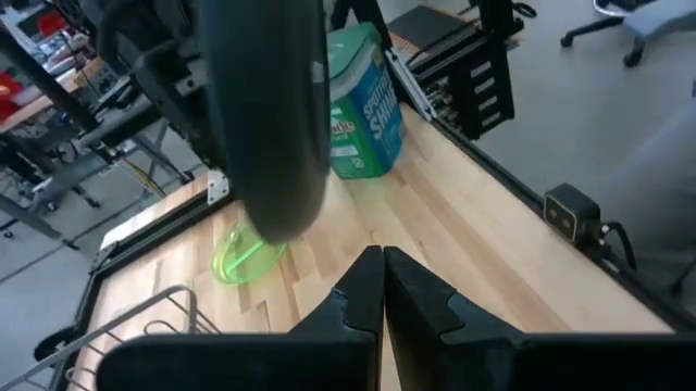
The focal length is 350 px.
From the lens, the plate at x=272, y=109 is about 13.1cm away.
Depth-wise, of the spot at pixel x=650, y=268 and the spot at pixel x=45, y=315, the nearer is the spot at pixel x=650, y=268.
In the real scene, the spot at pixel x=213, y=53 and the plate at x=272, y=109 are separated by 2.7cm, point to point.
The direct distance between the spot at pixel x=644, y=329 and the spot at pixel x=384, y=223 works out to 30.0cm.
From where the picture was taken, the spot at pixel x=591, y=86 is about 176.0cm away.
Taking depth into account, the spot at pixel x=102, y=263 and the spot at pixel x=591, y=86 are 213.4cm apart.
